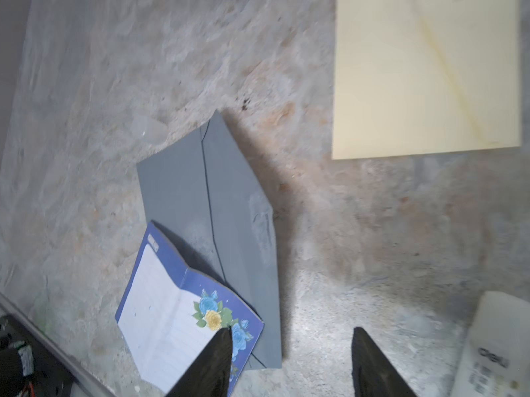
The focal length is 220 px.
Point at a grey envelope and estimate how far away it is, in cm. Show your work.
Location: (205, 201)
Edge pixels: (171, 145), (280, 337)
Size in pixels = √((280 - 171)² + (337 - 145)²) = 221 px
True size ≈ 21.3 cm
Depth = focal length × true size / size in pixels = 220 × 21.3 / 221 = 21.2 cm
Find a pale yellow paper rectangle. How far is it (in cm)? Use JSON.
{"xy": [428, 76], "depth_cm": 15.3}
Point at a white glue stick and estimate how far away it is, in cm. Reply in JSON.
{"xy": [501, 335], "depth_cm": 11.8}
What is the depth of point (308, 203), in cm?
18.1
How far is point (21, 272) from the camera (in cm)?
36.4
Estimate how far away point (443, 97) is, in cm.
14.9
